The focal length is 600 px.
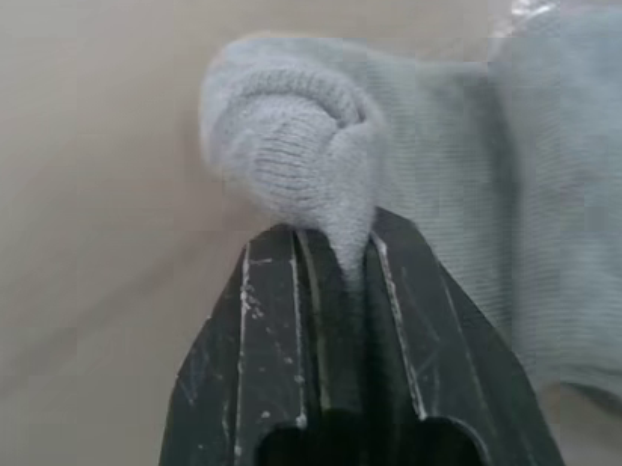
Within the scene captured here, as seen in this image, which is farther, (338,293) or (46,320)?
(46,320)

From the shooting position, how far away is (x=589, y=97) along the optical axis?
11.9 cm

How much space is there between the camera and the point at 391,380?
0.208 feet

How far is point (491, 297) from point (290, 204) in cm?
4.9

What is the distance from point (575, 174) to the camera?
11.1cm

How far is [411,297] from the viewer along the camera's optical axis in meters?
0.07

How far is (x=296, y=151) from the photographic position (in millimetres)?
81

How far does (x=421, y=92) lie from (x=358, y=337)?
7.1cm

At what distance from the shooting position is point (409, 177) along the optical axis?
11.5 centimetres

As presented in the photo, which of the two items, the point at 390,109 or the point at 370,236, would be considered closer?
the point at 370,236

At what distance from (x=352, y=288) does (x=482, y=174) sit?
0.189 feet

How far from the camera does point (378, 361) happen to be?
6.7cm

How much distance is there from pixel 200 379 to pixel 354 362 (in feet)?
0.05

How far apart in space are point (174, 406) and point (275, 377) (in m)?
0.01

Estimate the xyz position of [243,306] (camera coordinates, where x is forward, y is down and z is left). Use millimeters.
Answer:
(67, 8, 8)

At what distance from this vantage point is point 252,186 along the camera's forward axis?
82 mm

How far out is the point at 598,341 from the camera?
0.10 m

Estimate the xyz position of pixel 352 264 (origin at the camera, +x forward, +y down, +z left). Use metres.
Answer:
(0.075, 0.004, -0.005)

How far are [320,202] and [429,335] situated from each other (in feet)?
0.07

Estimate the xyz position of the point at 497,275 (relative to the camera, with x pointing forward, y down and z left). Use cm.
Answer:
(11.2, 0.8, -3.4)

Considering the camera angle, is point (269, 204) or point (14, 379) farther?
point (14, 379)
